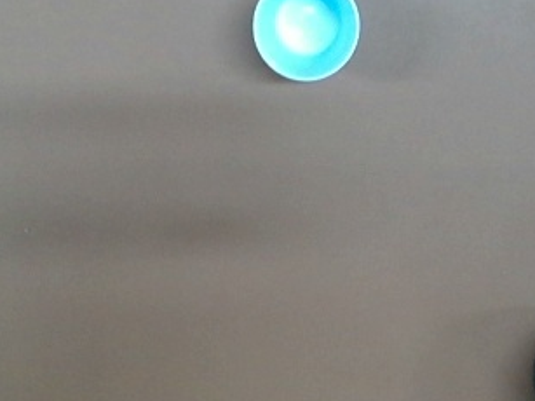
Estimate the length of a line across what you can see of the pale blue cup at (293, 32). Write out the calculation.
True span ~ 8.6 cm
Edges: (258, 50), (354, 2)
Span in pixels = sqrt((354 - 258)**2 + (50 - 2)**2) = 107 px
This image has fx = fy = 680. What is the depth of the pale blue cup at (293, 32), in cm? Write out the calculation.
Distance = focal length * true span / span in pixels = 680 * 8.6 / 107 = 54.7 cm
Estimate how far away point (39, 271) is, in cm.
64.7
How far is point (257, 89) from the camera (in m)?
0.589
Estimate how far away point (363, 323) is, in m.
0.643
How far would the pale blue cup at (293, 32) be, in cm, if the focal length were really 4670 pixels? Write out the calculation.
Distance = focal length * true span / span in pixels = 4670 * 8.6 / 107 = 375.3 cm
